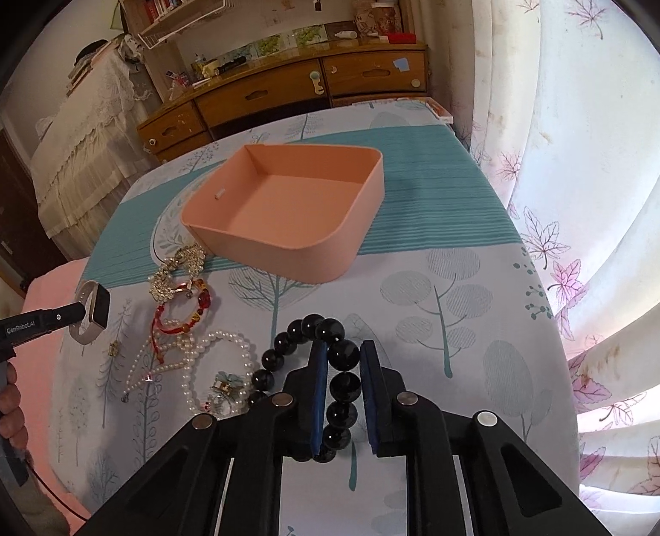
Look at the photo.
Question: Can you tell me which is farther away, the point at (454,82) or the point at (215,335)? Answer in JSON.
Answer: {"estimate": "point at (454,82)"}

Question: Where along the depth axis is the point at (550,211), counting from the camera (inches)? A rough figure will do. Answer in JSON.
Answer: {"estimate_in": 11}

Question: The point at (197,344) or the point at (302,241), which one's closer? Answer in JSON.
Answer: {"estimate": "point at (197,344)"}

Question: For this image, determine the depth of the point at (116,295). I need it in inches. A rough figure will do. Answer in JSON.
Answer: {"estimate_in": 10}

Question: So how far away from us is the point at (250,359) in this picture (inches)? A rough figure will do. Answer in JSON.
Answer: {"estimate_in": 7}

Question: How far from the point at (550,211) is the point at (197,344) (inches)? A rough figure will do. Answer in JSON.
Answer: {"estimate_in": 18}

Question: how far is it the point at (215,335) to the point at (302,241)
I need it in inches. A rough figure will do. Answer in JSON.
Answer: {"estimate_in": 4}

